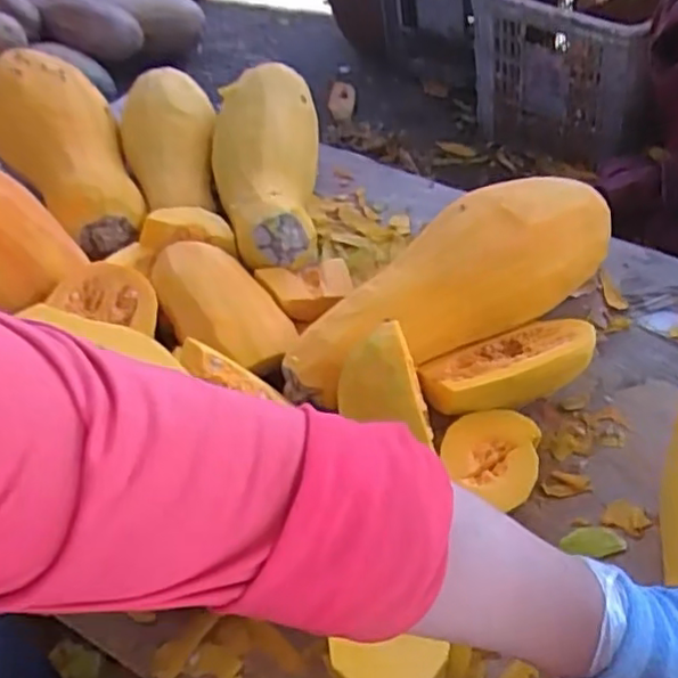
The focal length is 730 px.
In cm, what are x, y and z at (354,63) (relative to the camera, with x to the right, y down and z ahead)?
(4.6, -57.5, 157.2)

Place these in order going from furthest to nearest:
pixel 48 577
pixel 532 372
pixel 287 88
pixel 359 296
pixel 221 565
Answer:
pixel 287 88 → pixel 359 296 → pixel 532 372 → pixel 221 565 → pixel 48 577

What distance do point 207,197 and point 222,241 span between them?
16.1 centimetres

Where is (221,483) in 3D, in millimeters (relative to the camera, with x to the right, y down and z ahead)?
(-41, 55, 288)

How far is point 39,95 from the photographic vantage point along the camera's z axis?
850 millimetres

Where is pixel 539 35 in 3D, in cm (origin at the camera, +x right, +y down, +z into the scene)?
(33.3, -49.8, 117.6)

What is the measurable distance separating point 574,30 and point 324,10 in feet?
2.539

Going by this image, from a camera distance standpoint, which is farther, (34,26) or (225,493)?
(34,26)

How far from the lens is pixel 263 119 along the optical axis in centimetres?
81.7

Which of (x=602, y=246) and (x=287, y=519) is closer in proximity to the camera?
(x=287, y=519)

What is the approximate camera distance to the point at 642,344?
652mm

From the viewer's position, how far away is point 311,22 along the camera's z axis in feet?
5.434

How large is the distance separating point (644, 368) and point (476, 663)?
1.002 feet

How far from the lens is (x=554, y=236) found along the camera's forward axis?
609 millimetres

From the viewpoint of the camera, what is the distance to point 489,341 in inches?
25.16

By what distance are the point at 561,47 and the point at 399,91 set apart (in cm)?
40.7

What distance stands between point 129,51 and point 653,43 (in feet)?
3.187

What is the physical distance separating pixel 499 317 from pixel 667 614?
1.056 feet

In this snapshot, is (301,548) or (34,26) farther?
(34,26)

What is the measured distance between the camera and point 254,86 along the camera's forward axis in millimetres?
813

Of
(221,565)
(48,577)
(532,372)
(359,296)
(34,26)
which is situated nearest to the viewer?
(48,577)

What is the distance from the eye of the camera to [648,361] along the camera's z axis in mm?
635

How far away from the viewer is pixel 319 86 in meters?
1.597
